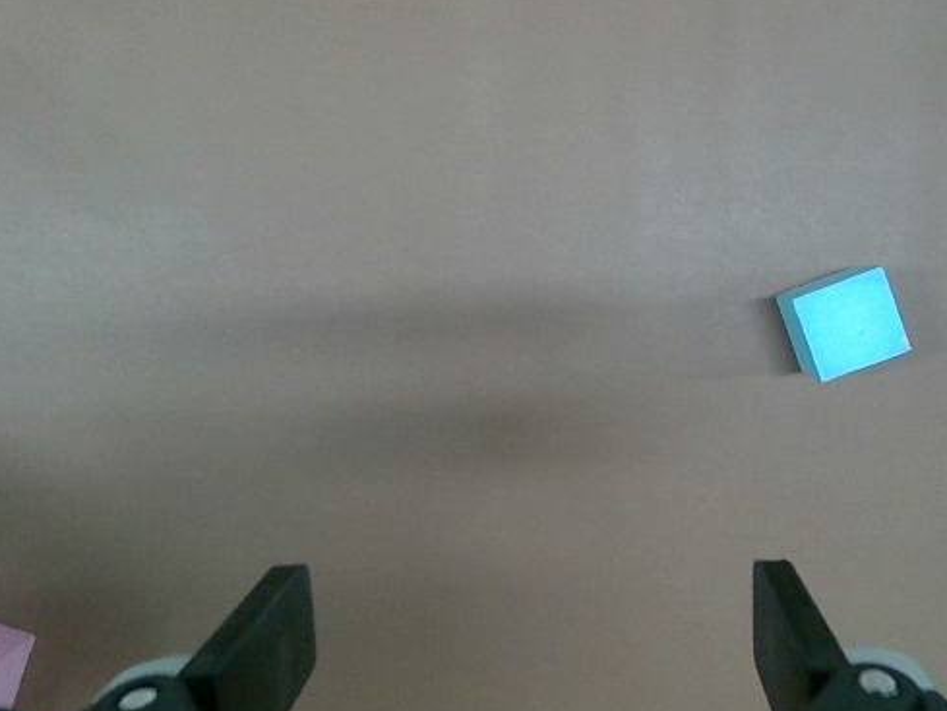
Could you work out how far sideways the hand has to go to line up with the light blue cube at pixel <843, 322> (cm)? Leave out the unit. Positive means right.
+18.2

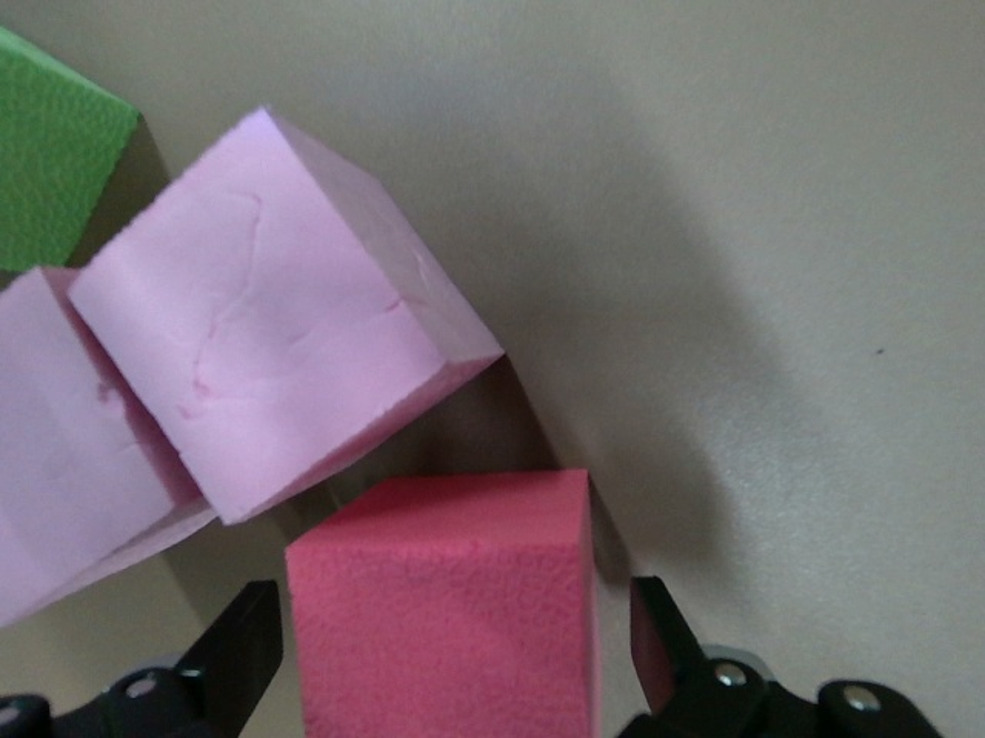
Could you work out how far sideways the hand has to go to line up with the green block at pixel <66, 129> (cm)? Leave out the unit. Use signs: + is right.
-11.3

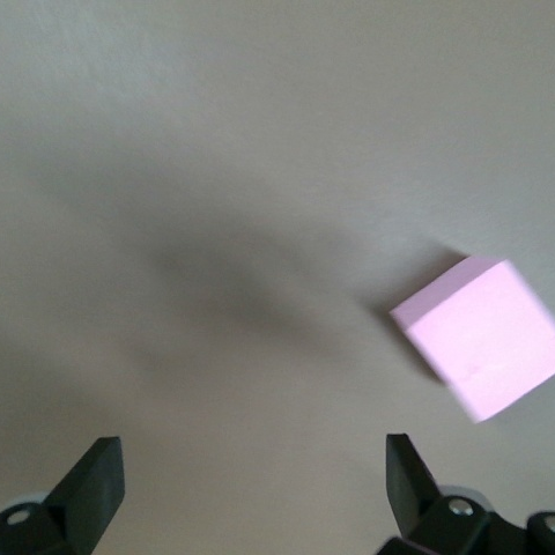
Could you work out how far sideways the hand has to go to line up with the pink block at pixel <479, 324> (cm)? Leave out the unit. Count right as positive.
+11.3

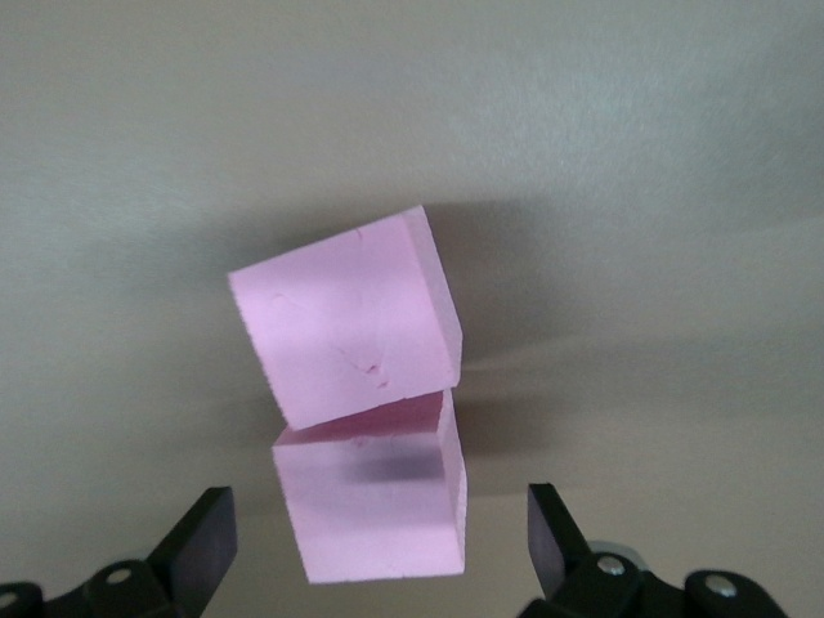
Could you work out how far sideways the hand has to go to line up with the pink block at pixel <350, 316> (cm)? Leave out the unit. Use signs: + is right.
-1.0

